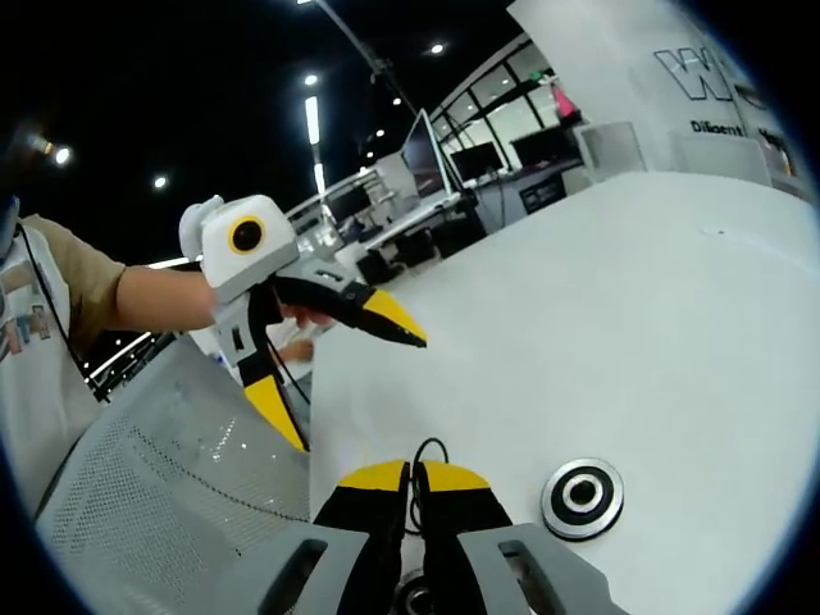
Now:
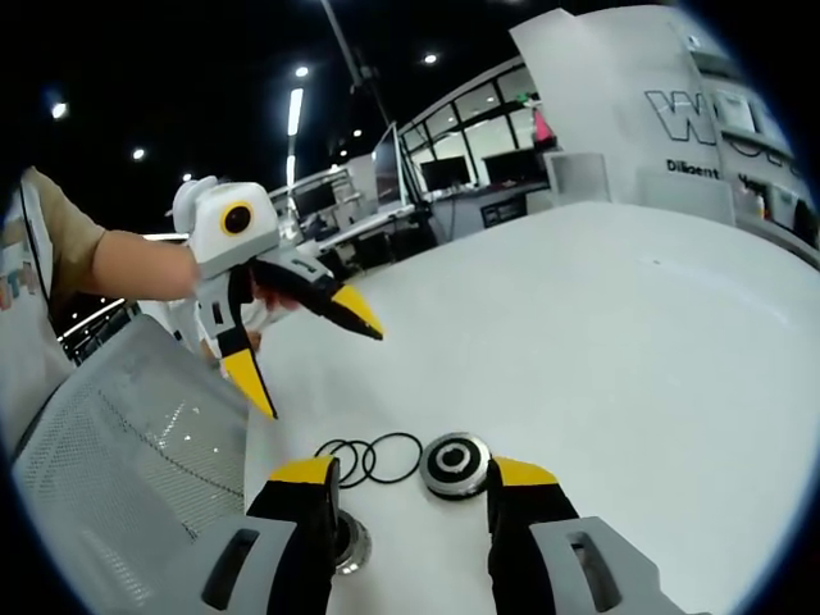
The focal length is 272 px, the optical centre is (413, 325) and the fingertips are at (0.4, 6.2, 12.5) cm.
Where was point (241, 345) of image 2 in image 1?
[265, 371]
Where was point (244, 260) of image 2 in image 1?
[262, 279]
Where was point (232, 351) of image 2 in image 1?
[255, 379]
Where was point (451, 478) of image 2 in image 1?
[575, 520]
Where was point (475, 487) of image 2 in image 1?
[605, 526]
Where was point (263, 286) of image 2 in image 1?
[289, 303]
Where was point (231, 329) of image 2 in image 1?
[253, 355]
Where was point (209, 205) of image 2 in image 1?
[214, 226]
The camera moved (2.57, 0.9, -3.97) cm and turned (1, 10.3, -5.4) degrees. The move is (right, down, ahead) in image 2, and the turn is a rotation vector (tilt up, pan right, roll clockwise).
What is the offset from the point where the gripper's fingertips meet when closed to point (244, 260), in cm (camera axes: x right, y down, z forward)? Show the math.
In image 1: (262, 279)
Lens distortion: too large to triangulate
Depth: about 18.5 cm
Right of the camera: about -13.7 cm
Down from the camera: about -5.2 cm
Offset = (right, down, depth) - fingertips = (-13.7, -5.2, 18.5) - (0.4, 6.2, 12.5) = (-14.1, -11.4, 6.0) cm
If I closed now, would that point be between the fingertips? no
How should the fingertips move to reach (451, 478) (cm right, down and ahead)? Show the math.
In image 1: (575, 520)
Lens distortion: too large to triangulate
Depth: about 13.1 cm
Right of the camera: about 2.1 cm
Down from the camera: about 8.4 cm
Offset = (right, down, depth) - fingertips = (2.1, 8.4, 13.1) - (0.4, 6.2, 12.5) = (1.7, 2.2, 0.6) cm
If I closed now, would that point be between the fingertips? no
